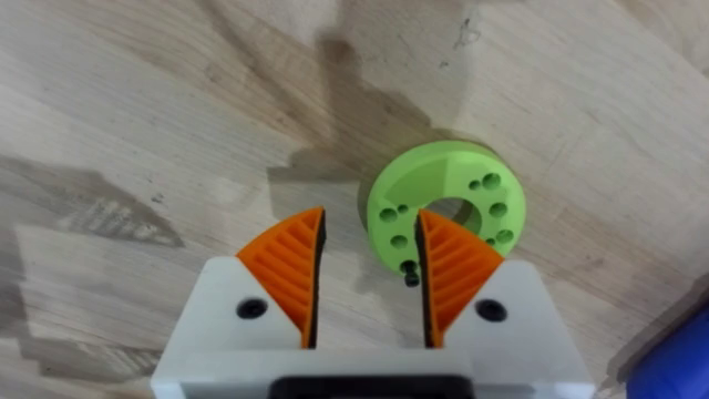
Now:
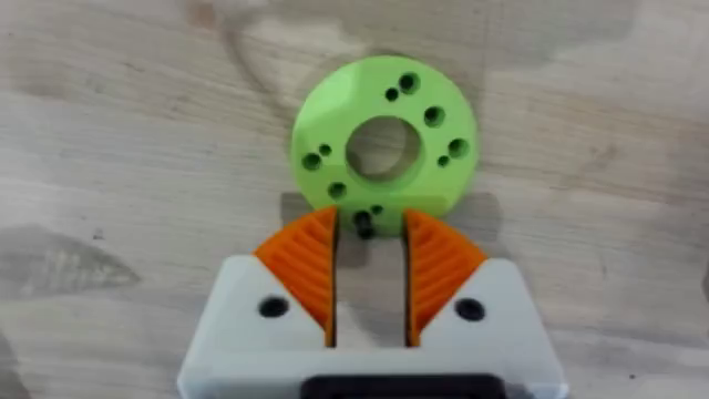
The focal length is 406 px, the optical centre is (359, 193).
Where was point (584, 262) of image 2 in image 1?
hidden
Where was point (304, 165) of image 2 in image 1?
[380, 215]
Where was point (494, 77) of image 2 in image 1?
[548, 186]
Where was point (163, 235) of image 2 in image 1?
[220, 216]
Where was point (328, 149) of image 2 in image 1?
[405, 208]
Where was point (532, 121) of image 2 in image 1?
[557, 225]
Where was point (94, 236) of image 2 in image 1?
[153, 198]
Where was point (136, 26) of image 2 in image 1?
[276, 39]
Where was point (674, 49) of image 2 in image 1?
[674, 209]
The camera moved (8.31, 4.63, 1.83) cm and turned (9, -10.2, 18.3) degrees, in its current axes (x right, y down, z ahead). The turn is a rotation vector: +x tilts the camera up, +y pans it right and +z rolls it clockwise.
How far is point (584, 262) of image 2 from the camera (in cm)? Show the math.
In image 1: hidden, so can't triangulate
Depth by eye ≈ 23.2 cm
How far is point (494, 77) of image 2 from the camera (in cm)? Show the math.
In image 1: (548, 186)
Lens distortion: small
Without the rotation = (548, 186) rotated by (-9, 10.2, -18.3) degrees = (640, 174)
Shift in x = 640 − 494 = 146 px
Pixels from centre = 640 − 359 = 281 px
Depth = (focal length × move right − pixels from centre × move ahead) / shift = (406 × 8.31 − 281 × 1.83) / 146 = (3373.86 − 514.23) / 146 = 2859.63 / 146 = 19.6 cm
